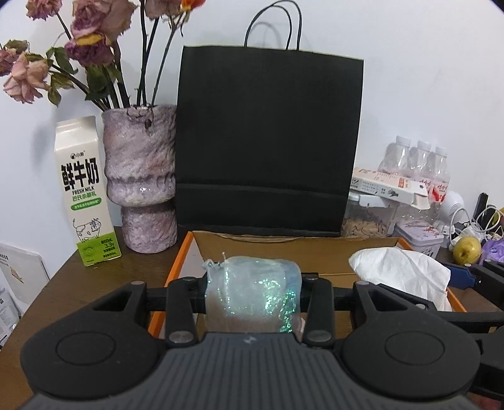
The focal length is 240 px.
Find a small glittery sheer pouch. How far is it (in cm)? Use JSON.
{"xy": [252, 293], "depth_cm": 9.7}
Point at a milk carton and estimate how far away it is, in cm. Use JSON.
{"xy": [83, 192], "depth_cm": 28.2}
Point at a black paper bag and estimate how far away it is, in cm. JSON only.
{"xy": [268, 142], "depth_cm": 30.6}
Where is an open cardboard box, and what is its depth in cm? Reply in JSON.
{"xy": [293, 249], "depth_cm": 32.7}
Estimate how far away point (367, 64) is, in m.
0.346
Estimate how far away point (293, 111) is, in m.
0.288
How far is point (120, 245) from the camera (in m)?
0.382
